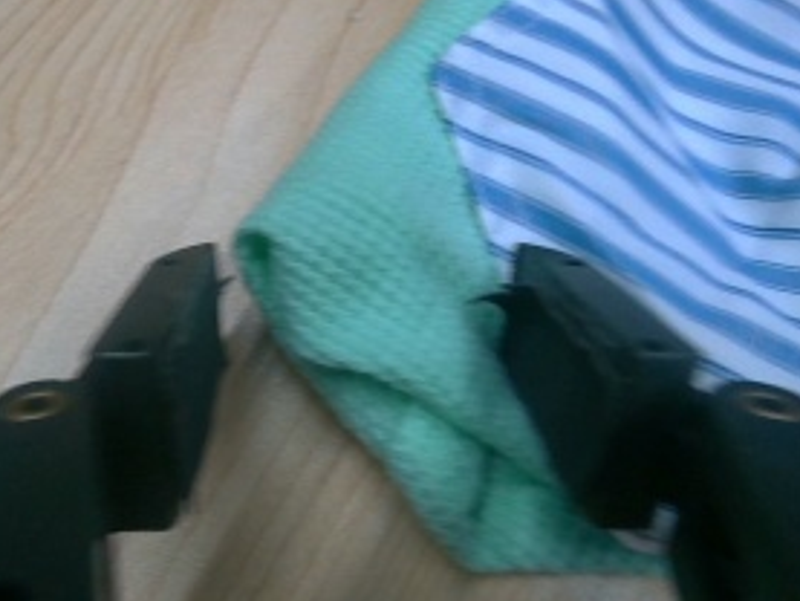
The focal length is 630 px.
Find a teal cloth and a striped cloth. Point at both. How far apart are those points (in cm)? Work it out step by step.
Teal cloth: at (359, 244), depth ~ 9.0 cm
Striped cloth: at (688, 96), depth ~ 10.8 cm
Offset across the image ~ 6.5 cm
Depth offset = 10.8 - 9.0 = 1.8 cm
Straight-line distance = sqrt(offset across the image**2 + depth offset**2) = sqrt(6.5**2 + 1.8**2) = 6.7 cm
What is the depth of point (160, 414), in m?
0.071
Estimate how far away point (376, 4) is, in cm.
14.5
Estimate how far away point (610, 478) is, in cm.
7.2
